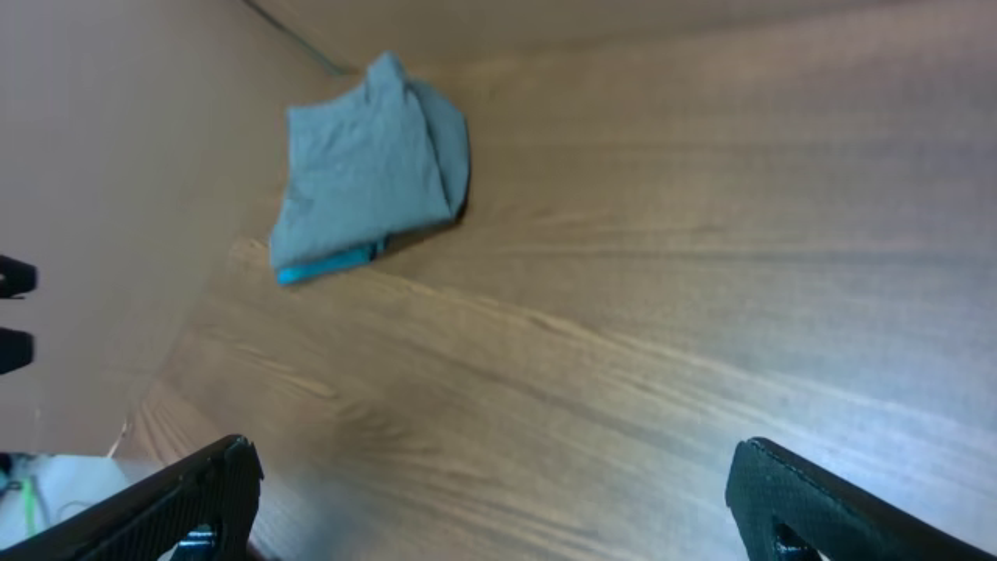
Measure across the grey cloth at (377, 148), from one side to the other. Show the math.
Actual span ≈ 26.5 cm
Opposite edges: (291, 174), (464, 123)
Span in pixels = √((464 − 291)² + (174 − 123)²) = 180 px
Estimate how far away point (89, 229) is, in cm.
78.7
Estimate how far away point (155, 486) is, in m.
0.070
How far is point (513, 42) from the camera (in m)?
0.726
